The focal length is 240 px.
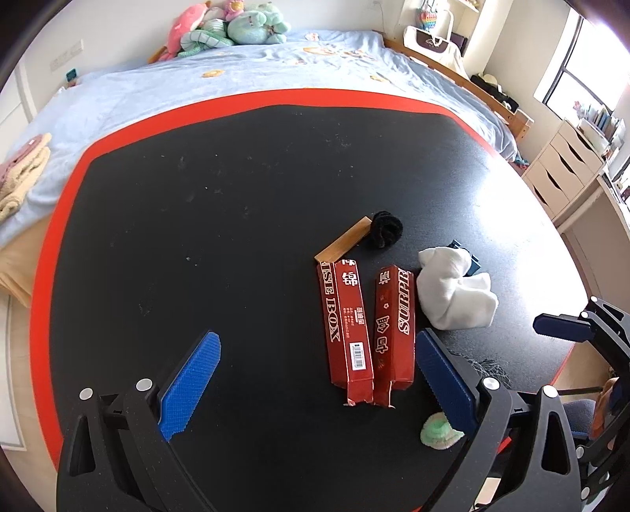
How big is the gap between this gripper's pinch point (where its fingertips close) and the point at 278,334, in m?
0.028

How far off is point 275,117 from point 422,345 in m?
0.293

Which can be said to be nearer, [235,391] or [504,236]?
[235,391]

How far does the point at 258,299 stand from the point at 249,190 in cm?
9.9

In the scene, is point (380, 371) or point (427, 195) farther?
point (427, 195)

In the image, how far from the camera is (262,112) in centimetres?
26.5

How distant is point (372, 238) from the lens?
7.41 inches

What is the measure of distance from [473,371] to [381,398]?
67mm

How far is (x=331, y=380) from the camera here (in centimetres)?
13.0

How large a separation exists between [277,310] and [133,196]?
0.604 ft

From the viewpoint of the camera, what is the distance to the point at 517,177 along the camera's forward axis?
0.308 meters

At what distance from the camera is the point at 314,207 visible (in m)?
0.195

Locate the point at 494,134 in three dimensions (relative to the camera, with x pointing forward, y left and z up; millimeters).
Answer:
(560, -592, 442)

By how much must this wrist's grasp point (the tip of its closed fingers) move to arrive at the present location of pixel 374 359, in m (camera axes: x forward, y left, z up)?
(0.011, -0.036, -0.023)

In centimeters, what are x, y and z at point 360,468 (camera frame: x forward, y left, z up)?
(10.8, -2.6, -12.3)

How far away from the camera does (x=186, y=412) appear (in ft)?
0.221

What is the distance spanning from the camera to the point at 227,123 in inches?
9.71

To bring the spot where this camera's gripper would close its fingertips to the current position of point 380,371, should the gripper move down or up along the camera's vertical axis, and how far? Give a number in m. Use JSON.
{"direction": "down", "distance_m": 0.028}

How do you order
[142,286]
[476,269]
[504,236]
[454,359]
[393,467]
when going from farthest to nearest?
[504,236], [476,269], [142,286], [393,467], [454,359]

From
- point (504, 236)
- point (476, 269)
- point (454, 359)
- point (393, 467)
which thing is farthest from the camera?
point (504, 236)

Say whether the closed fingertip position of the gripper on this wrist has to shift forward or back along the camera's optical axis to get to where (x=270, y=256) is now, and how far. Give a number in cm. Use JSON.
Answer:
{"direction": "forward", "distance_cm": 3.8}

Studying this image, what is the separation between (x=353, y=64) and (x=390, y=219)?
86.2 centimetres

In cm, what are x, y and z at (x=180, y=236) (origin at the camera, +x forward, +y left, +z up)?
(16.6, 10.7, 2.3)

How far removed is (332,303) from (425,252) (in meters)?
0.077

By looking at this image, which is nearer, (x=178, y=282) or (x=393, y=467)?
(x=393, y=467)

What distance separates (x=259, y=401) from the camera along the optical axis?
4.86 inches

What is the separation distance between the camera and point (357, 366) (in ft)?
0.417
